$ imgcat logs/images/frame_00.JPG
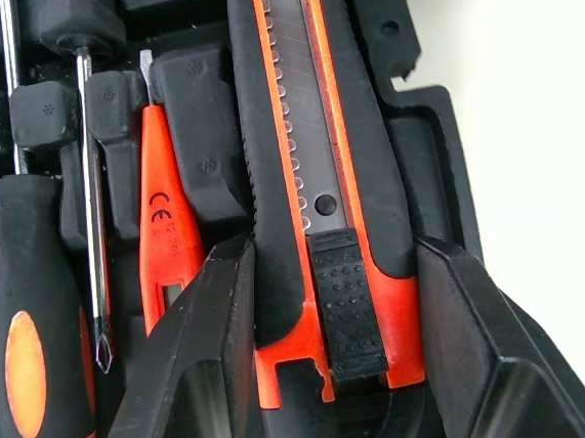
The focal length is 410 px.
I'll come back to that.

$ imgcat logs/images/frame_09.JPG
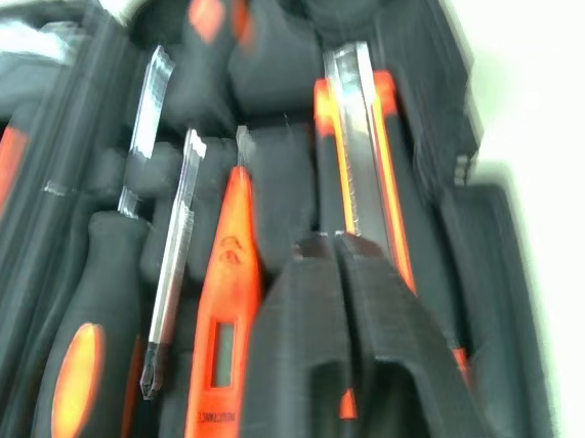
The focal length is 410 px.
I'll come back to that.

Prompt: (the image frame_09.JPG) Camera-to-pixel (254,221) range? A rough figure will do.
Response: approximately 124 millimeters

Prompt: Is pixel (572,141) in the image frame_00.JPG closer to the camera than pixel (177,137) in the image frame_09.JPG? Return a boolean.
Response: true

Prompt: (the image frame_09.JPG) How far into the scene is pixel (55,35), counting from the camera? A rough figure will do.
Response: approximately 200 millimeters

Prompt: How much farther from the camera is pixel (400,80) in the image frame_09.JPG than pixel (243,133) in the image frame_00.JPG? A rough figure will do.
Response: 39 millimeters

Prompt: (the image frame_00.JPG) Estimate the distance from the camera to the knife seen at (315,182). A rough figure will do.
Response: approximately 102 millimeters

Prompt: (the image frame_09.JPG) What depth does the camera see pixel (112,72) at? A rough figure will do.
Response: approximately 173 millimeters

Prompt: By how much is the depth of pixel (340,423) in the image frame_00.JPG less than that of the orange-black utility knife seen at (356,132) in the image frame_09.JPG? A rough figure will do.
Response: 45 millimeters

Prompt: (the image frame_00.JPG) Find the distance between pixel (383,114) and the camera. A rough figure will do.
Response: approximately 105 millimeters

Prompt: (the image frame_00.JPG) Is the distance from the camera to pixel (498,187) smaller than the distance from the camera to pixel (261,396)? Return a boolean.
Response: false

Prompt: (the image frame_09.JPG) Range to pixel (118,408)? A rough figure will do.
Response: approximately 107 millimeters

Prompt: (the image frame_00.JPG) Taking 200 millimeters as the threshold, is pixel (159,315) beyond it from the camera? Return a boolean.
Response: false

